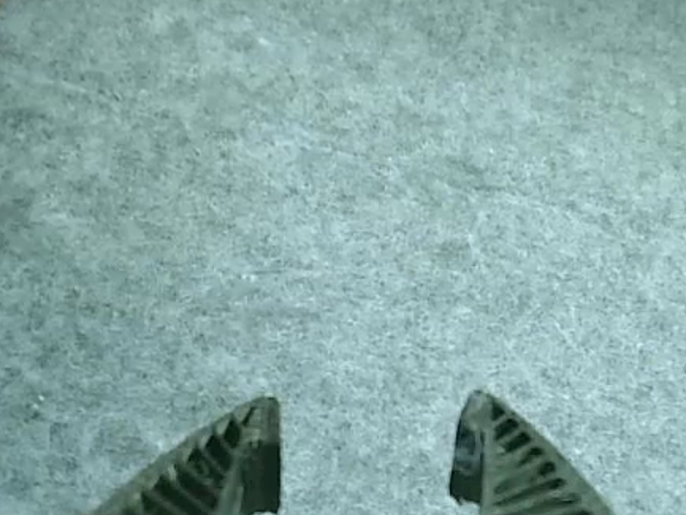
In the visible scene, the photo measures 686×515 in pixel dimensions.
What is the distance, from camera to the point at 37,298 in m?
0.199

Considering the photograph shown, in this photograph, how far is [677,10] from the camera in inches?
11.94

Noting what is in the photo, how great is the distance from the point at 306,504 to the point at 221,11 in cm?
16.5

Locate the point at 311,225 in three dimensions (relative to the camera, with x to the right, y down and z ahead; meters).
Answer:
(-0.010, -0.010, 0.227)

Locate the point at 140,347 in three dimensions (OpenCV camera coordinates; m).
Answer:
(-0.057, 0.026, 0.201)

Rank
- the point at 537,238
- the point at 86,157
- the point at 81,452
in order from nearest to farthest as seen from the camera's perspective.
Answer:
the point at 81,452 → the point at 86,157 → the point at 537,238

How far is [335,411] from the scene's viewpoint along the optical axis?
207 mm

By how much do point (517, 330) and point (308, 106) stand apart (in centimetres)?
10.2

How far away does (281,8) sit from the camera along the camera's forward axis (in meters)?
0.256

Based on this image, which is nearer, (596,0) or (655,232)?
(655,232)

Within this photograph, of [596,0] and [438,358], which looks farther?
[596,0]

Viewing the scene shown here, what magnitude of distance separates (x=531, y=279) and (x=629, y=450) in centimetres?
6.2

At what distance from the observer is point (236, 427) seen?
12.2cm

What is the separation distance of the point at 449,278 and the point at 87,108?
0.413ft

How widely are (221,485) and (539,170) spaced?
186 mm

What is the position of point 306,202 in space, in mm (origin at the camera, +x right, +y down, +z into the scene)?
(-12, -18, 230)

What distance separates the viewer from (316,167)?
0.235 meters

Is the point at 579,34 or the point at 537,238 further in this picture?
the point at 579,34

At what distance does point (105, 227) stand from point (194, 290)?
3.2 centimetres

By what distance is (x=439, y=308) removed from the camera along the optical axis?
0.227m

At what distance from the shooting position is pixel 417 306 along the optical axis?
226 mm

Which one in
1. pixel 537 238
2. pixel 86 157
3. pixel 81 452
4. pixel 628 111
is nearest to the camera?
pixel 81 452

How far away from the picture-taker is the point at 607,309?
9.52 inches
